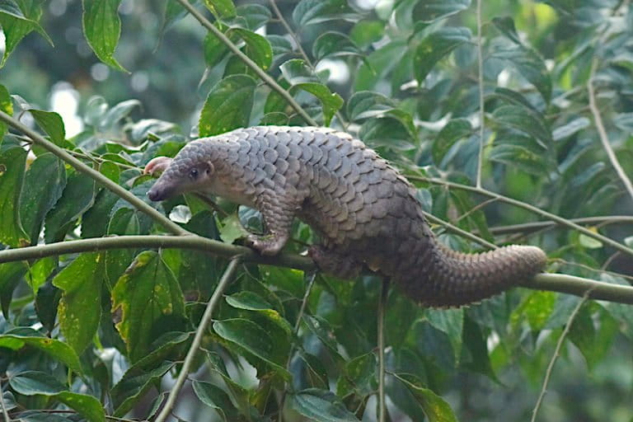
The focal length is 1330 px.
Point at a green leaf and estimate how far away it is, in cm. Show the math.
Pixel: (147, 303)
Endpoints: (139, 358), (153, 251)
Apparent size = √((153 − 139)² + (358 − 251)²) = 108 px
Actual size ≈ 13.0 cm
Depth = focal length × actual size ÷ apparent size = 1330 × 13.0 ÷ 108 = 160.1 cm
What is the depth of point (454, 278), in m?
1.713
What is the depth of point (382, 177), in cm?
165.2
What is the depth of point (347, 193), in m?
1.642
